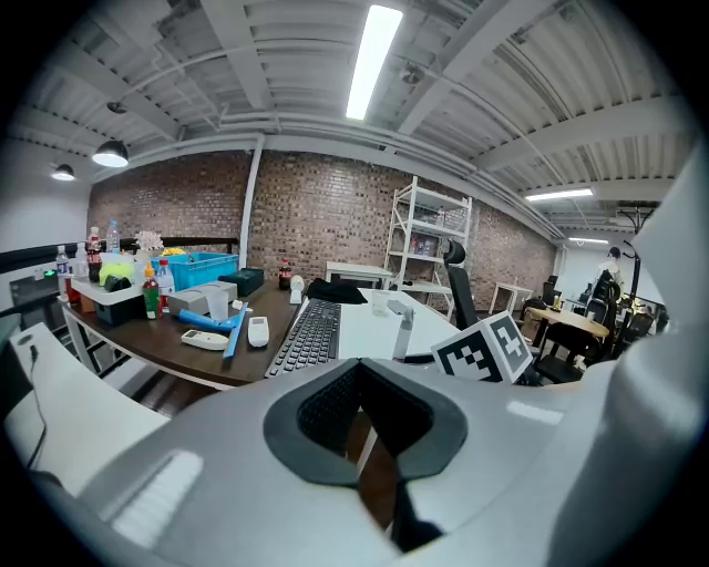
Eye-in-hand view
The spot at (431, 325) is how far from the camera, in meters?
Answer:
The camera is 0.6 metres from the spot at (431, 325).
The spot at (431, 327) is how far from the camera, in meters?
Answer:
The camera is 0.6 metres from the spot at (431, 327).
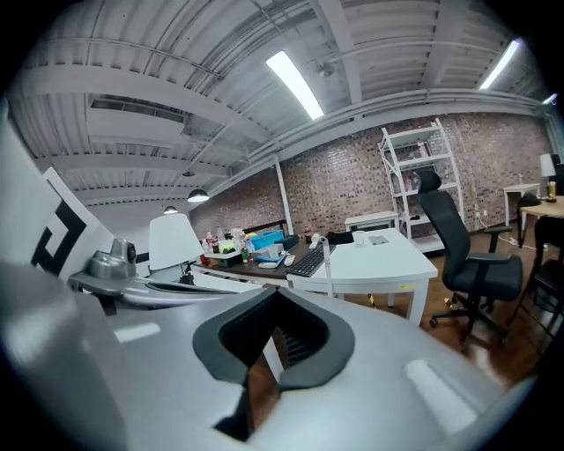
The spot at (234, 111) is how far from the camera, in meters?
Answer:
The camera is 1.8 metres from the spot at (234, 111).
The spot at (384, 156) is how far from the camera, in meters?
Answer:
The camera is 1.9 metres from the spot at (384, 156).
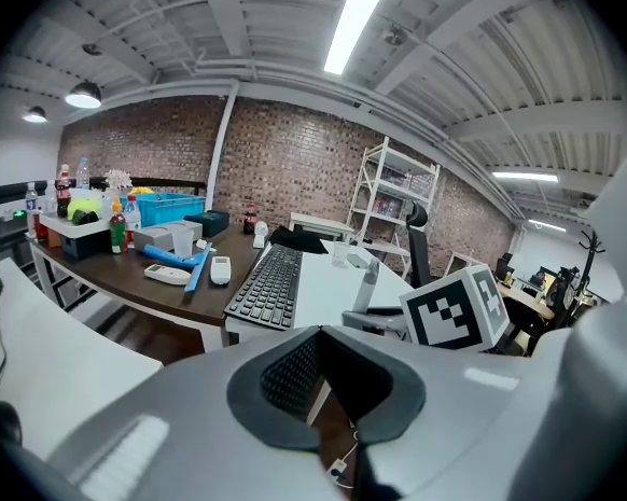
The spot at (296, 199) is how far from the camera, in meters?
Answer:
The camera is 2.3 metres from the spot at (296, 199).
The spot at (434, 217) is how far from the camera, in meters?
Answer:
The camera is 2.8 metres from the spot at (434, 217).
